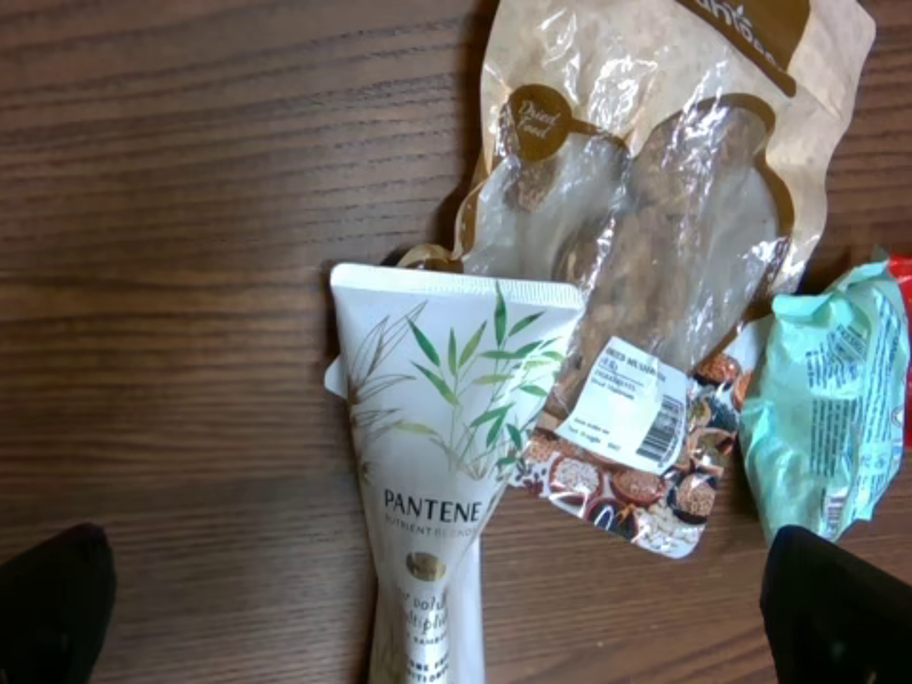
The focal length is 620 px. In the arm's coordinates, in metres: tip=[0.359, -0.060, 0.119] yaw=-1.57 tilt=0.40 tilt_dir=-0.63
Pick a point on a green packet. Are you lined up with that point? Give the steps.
Green packet: at (819, 436)
Where the gripper would land: (344, 398)
Gap right in the picture ≈ 0.183 m
Gap up in the picture ≈ -0.021 m
Picture right, in the arm's axes = (cos(yaw), sin(yaw)) = (cos(-1.57), sin(-1.57)) = (0.001, -1.000)
Picture up, in the arm's axes = (-sin(yaw), cos(yaw)) = (1.000, 0.001)
Move = gap right × picture right + gap up × picture up = 0.183 × (0.001, -1.000) + (-0.021) × (1.000, 0.001) = (-0.021, -0.183) m
New position = tip + move = (0.359, -0.060) + (-0.021, -0.183) = (0.338, -0.243) m
Length of the move = √((-0.021)² + (-0.183)²) = 0.184 m
Lined up (within 0.02 m)? 0.184 ≥ 0.02, so no
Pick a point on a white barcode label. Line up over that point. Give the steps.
White barcode label: at (626, 424)
Where the gripper would land: (344, 398)
Gap right in the picture ≈ 0.098 m
Gap up in the picture ≈ -0.012 m
Picture right, in the arm's axes = (cos(yaw), sin(yaw)) = (cos(-1.57), sin(-1.57)) = (0.001, -1.000)
Picture up, in the arm's axes = (-sin(yaw), cos(yaw)) = (1.000, 0.001)
Move = gap right × picture right + gap up × picture up = 0.098 × (0.001, -1.000) + (-0.012) × (1.000, 0.001) = (-0.012, -0.098) m
New position = tip + move = (0.359, -0.060) + (-0.012, -0.098) = (0.347, -0.158) m
Length of the move = √((-0.012)² + (-0.098)²) = 0.099 m
Lined up to begin with (within 0.02 m)? 0.099 ≥ 0.02, so no
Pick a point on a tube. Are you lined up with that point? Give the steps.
Tube: at (453, 339)
Where the gripper would land: (344, 398)
Gap right in the picture ≈ 0.034 m
Gap up in the picture ≈ 0.021 m
Picture right, in the arm's axes = (cos(yaw), sin(yaw)) = (cos(-1.57), sin(-1.57)) = (0.001, -1.000)
Picture up, in the arm's axes = (-sin(yaw), cos(yaw)) = (1.000, 0.001)
Move = gap right × picture right + gap up × picture up = 0.034 × (0.001, -1.000) + 0.021 × (1.000, 0.001) = (0.021, -0.034) m
New position = tip + move = (0.359, -0.060) + (0.021, -0.034) = (0.380, -0.094) m
Length of the move = √(0.021² + (-0.034)²) = 0.040 m
Lined up (within 0.02 m)? 0.040 ≥ 0.02, so no
